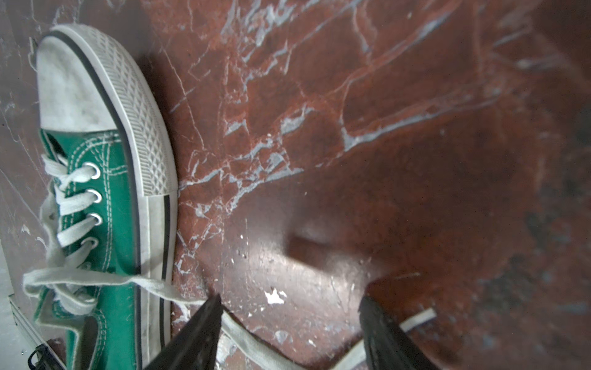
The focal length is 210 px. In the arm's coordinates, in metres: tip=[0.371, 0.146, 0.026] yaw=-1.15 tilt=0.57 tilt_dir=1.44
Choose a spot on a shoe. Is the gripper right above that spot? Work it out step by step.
Shoe: pixel (109, 204)
Going straight down, the gripper lands at: (302, 282)
Error right in the image ≈ -0.117 m
Error up in the image ≈ 0.034 m
Image right, in the arm's axes = (cos(yaw), sin(yaw)) = (cos(-1.15), sin(-1.15)) = (0.408, -0.913)
Image up, in the arm's axes = (-sin(yaw), cos(yaw)) = (0.913, 0.408)
Move = error right * image right + error up * image up = -0.117 * (0.408, -0.913) + 0.034 * (0.913, 0.408) = (-0.017, 0.121) m
New position = tip + move = (0.371, 0.146) + (-0.017, 0.121) = (0.354, 0.267) m
Distance to move = sqrt((-0.017)^2 + 0.121^2) = 0.122 m
Lined up (within 0.02 m)? 0.122 >= 0.02, so no
